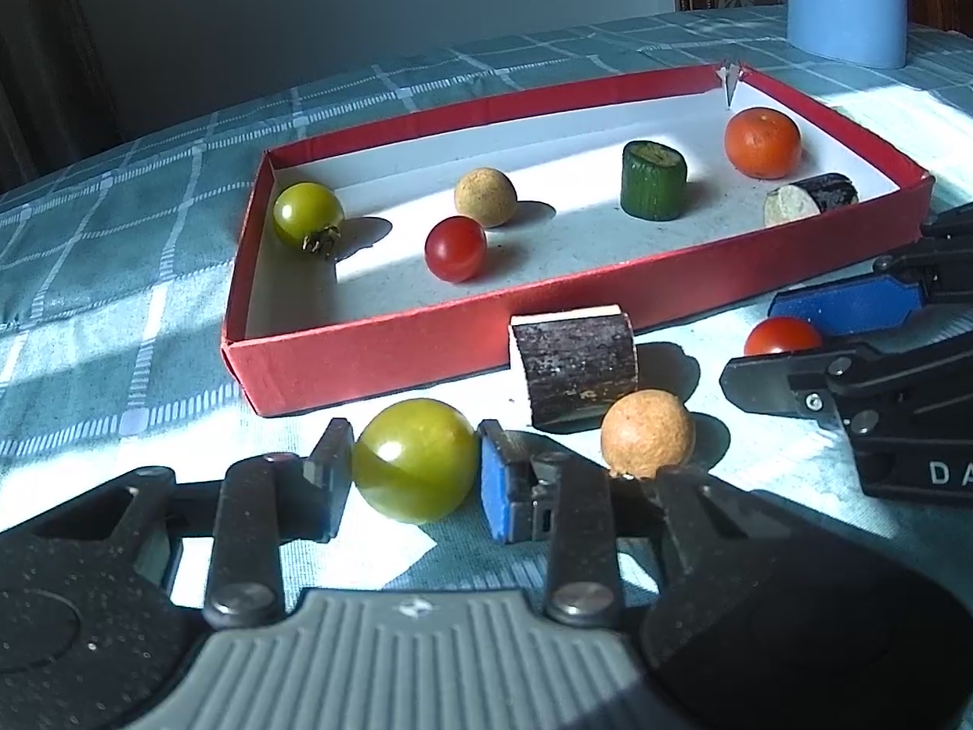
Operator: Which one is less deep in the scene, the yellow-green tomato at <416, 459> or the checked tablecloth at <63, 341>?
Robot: The yellow-green tomato
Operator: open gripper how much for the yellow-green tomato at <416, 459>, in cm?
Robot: Approximately 3 centimeters
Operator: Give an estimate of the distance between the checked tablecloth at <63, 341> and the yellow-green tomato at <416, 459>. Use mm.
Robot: Approximately 230 millimeters
